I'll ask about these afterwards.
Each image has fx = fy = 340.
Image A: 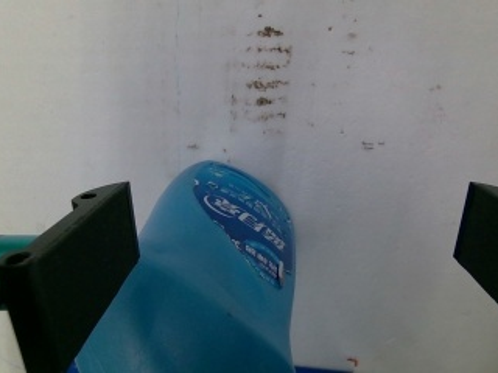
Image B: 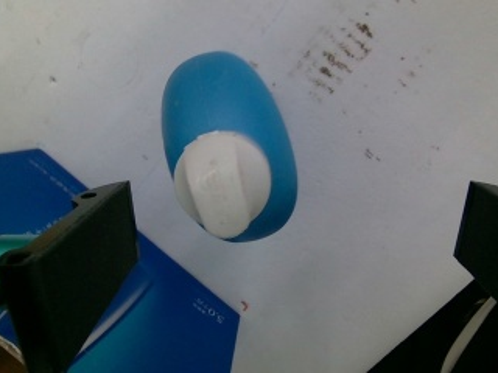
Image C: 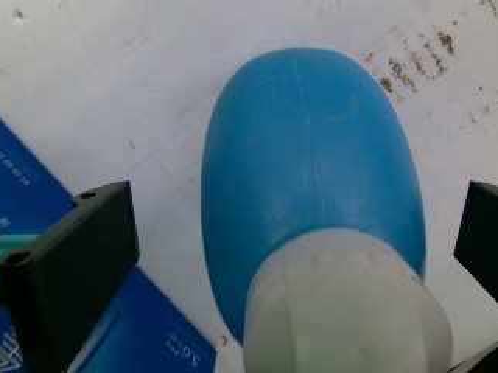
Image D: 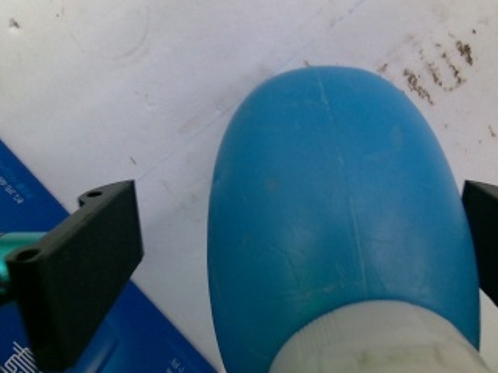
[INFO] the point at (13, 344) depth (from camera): 14.3 centimetres
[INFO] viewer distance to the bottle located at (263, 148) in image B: 12.6 centimetres
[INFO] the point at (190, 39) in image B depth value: 28.3 centimetres
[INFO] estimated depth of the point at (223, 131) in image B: 12.0 centimetres
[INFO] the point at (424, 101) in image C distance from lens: 22.1 centimetres
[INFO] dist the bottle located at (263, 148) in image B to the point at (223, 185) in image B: 2.6 centimetres
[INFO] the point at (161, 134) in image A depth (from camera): 24.9 centimetres
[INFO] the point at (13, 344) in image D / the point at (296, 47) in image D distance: 20.2 centimetres
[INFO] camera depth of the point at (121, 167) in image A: 25.8 centimetres
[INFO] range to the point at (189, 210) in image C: 24.7 centimetres
